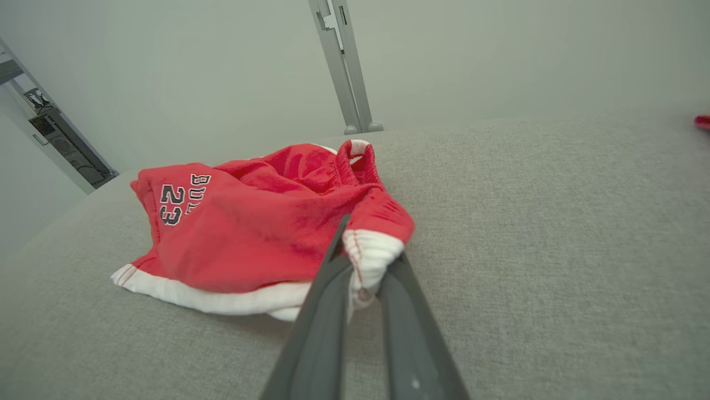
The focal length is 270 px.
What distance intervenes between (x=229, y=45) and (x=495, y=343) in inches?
30.74

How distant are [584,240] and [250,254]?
0.695 feet

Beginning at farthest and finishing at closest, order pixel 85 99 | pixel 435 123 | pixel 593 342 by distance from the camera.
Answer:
pixel 85 99 → pixel 435 123 → pixel 593 342

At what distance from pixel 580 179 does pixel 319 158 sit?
214mm

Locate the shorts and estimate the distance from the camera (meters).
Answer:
[249,228], 0.167 meters

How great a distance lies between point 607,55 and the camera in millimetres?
507

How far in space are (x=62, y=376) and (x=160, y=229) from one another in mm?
131

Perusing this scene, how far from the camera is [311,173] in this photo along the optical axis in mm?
232

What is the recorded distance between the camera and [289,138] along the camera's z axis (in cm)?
79.5

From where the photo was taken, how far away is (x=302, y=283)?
0.156m

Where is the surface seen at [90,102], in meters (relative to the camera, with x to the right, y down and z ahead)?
(-0.857, -0.316, 0.849)

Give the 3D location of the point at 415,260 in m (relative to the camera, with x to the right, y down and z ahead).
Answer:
(0.043, 0.043, 0.191)

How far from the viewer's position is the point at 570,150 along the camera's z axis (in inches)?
9.69

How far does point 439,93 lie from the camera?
626 mm

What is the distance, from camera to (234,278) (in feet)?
0.547

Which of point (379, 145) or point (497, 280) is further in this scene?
point (379, 145)

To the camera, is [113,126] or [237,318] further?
[113,126]

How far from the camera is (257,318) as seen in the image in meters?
0.188
